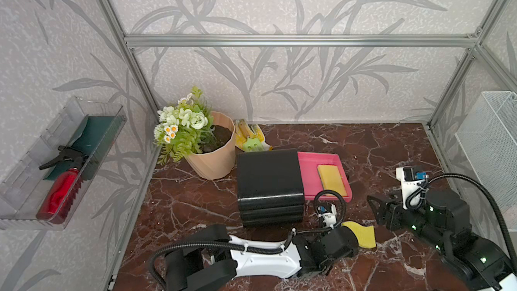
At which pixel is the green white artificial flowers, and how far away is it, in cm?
(181, 128), 81.4 cm
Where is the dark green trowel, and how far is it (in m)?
(94, 133), 0.768 m
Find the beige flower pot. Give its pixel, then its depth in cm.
(214, 163), 94.3 cm
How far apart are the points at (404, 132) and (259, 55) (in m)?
0.680
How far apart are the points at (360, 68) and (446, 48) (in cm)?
30.0
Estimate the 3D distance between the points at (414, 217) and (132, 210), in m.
0.934
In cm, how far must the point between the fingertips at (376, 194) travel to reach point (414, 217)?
13.1
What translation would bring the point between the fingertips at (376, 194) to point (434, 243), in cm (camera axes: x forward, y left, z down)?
-16.6, -5.9, 6.9
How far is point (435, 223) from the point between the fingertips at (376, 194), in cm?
19.5
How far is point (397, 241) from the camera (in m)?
0.901
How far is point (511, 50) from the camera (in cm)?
85.1
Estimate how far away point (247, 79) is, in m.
1.104
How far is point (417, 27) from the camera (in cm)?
95.1
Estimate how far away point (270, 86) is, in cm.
113.7
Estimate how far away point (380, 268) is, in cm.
84.9
